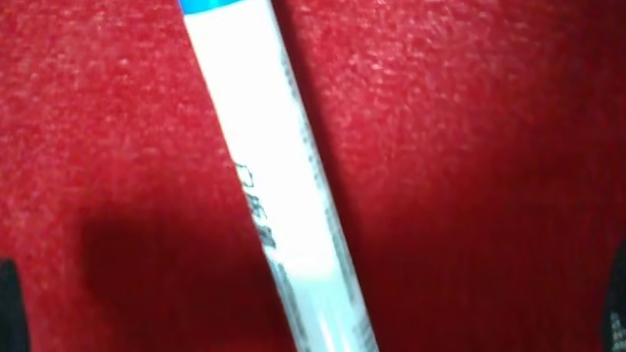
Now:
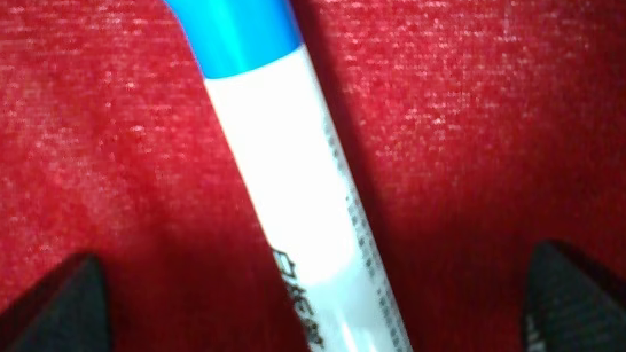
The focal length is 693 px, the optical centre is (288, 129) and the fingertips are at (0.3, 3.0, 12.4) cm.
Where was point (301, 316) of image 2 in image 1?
[258, 223]
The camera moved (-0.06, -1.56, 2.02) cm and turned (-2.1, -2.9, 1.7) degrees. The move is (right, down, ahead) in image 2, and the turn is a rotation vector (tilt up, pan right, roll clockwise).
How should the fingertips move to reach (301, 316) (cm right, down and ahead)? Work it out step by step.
Match in image 1: (258, 223)
Lens distortion: small
With the camera's turn undone = (258, 223) rotated by (2.1, 2.9, -1.7) degrees = (296, 198)
Parallax in y = 198 - 316 = -118 px
Pixels from centre = 198 - 129 = 69 px
Depth = (focal length × move down - pixels from centre × move ahead) / parallax = (693 × (-1.56) - 69 × 2.02) / (-118) = (-1081.08 - 139.38) / (-118) = -1220.46 / (-118) = 10.3 cm
Right of the camera = (x - centre x) × depth / focal length = (301 - 288) × 10.3 / 693 = 0.2 cm
Down from the camera = (y - centre y) × depth / focal length = (316 - 129) × 10.3 / 693 = 2.8 cm
From the fingertips = (right, down, depth) - fingertips = (0.2, 2.8, 10.3) - (0.3, 3.0, 12.4) = (-0.1, -0.2, -2.1) cm
If I closed now, would that point be between the fingertips? maybe
